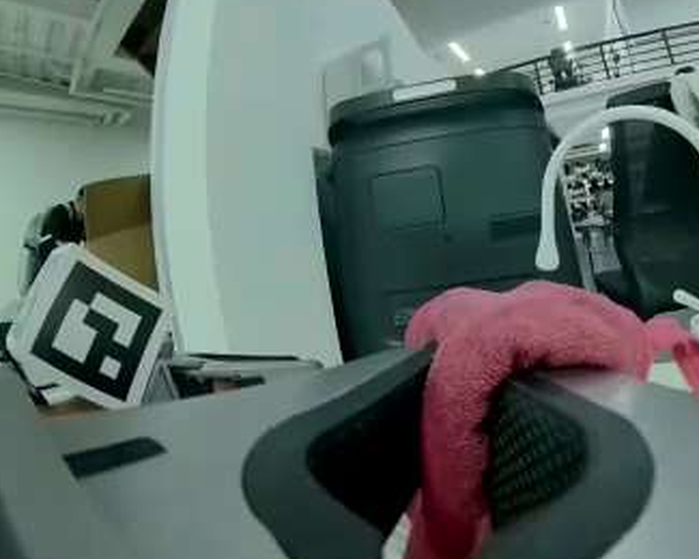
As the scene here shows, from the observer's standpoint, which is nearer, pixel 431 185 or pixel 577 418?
pixel 577 418

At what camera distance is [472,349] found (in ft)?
0.28

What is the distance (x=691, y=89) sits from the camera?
0.37m

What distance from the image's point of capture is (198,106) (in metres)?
0.53

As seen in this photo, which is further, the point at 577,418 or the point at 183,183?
the point at 183,183

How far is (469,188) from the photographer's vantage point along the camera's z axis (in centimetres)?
61.7

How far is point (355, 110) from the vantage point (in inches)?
25.13

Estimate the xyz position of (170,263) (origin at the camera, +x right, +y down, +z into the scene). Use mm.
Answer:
(-365, -19, 678)

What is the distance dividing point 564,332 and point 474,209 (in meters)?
0.60

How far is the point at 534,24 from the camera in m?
4.06

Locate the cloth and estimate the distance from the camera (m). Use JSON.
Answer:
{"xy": [472, 435], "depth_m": 0.091}

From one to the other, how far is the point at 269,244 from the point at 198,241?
0.13 metres

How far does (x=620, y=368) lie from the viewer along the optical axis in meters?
0.07

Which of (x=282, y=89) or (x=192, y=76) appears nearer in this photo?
(x=192, y=76)

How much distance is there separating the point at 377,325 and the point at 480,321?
0.67 m

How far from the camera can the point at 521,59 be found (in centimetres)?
447.9

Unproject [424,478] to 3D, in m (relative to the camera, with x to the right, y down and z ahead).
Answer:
(0.021, 0.067, 0.104)

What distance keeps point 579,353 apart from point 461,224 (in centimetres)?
59.9
